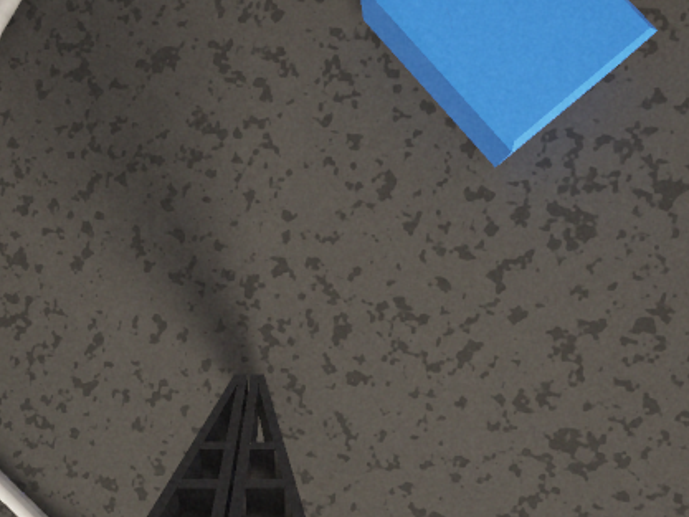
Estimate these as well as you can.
I'd like the distance from the camera to the block at (498, 15). Measure in inches. about 4.0 inches
quick q: the spot at pixel (306, 255) under 3 inches from the cam? (Y/N) N
Estimate how far from the lens the spot at pixel (166, 374) is. Measure in inches. about 5.0 inches
Let me check the distance from the spot at pixel (372, 81) to the block at (498, 15). Measure in inches. about 1.2 inches
Could you estimate how far the spot at pixel (298, 265) is from the camera? Measure in inches. about 4.9 inches
What is the depth value of the spot at pixel (134, 225)? Measure in inches. about 5.0 inches
Report the point-to-point distance between the spot at pixel (306, 255) and the spot at pixel (166, 374). Measure in inches. about 1.8 inches
